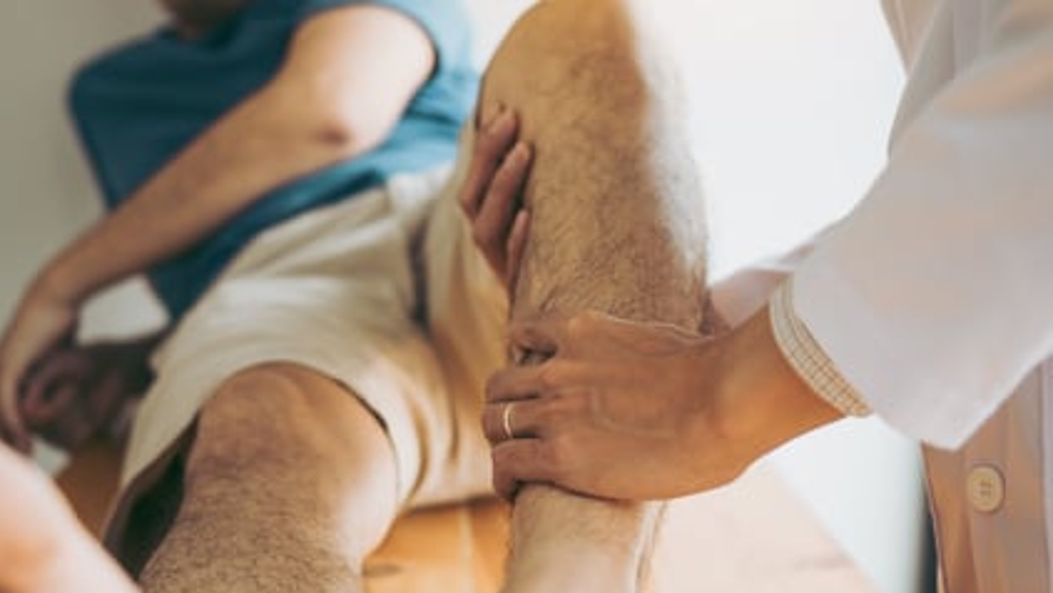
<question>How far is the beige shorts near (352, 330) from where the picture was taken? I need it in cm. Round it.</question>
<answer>217 centimetres</answer>
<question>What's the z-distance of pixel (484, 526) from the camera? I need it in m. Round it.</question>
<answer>2.26 metres</answer>
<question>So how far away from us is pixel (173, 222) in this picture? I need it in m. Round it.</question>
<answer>2.53 metres</answer>
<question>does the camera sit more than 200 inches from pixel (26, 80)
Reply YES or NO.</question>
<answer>NO</answer>
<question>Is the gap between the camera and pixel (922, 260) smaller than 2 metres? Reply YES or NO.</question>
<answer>YES</answer>
